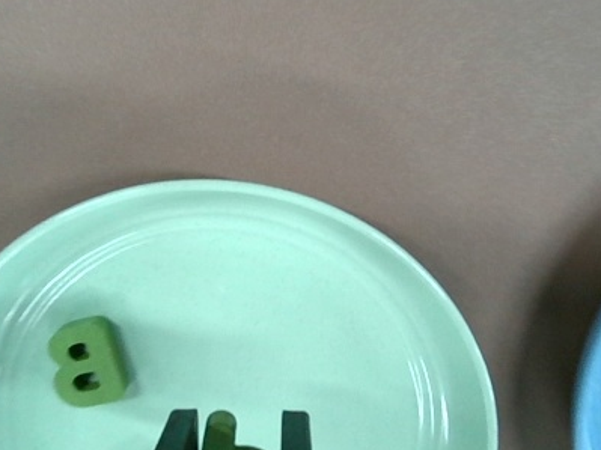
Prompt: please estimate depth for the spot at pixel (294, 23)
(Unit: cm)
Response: 19.1 centimeters.

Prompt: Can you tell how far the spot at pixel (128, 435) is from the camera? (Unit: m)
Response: 0.215 meters.

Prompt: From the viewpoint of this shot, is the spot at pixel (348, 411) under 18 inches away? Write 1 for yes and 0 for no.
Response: 1

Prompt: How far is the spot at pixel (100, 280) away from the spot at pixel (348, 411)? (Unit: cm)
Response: 10.2 centimeters.

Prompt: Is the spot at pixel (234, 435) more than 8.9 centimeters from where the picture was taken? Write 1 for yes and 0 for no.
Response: 1

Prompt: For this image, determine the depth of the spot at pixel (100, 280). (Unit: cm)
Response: 20.0 centimeters.

